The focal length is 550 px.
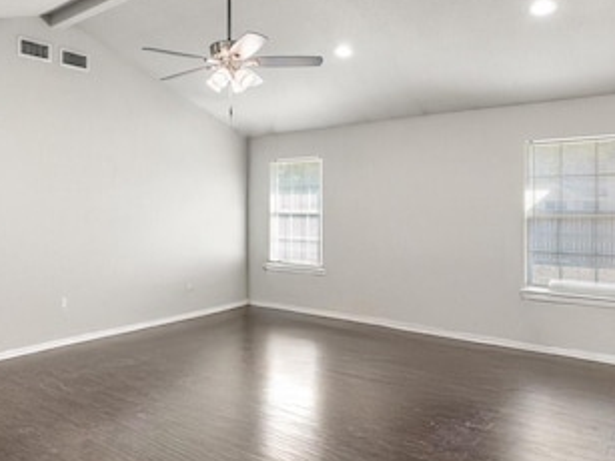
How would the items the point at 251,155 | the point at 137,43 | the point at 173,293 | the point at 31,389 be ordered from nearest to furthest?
the point at 31,389, the point at 137,43, the point at 173,293, the point at 251,155

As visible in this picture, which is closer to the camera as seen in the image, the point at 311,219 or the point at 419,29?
the point at 419,29

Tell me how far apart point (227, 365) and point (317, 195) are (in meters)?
3.20

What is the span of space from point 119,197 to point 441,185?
12.3 ft

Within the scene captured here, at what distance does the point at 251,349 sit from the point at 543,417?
277 cm

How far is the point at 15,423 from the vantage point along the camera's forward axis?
3663 mm

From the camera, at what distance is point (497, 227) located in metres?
6.35

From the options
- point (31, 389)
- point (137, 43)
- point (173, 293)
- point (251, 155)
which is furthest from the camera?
point (251, 155)

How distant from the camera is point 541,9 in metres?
4.49

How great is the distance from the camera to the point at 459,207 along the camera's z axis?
658cm

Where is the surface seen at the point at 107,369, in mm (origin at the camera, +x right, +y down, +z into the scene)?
(-1861, 1275, 4942)

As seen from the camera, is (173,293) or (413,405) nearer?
(413,405)

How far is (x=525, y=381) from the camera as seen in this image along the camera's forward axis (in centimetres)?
511

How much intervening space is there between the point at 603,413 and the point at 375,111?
12.8ft

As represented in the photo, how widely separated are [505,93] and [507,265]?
5.95 ft

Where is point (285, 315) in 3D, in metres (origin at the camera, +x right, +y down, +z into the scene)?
(-0.35, 1.15, 7.67)

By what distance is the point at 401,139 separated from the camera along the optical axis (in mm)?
6932

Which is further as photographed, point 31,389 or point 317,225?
point 317,225

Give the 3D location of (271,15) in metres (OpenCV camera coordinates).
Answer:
(-0.35, -1.94, 4.90)

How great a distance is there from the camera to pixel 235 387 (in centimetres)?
464

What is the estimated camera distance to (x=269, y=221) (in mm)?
8203

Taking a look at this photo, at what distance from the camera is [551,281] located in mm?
6164

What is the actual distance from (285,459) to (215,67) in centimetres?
250
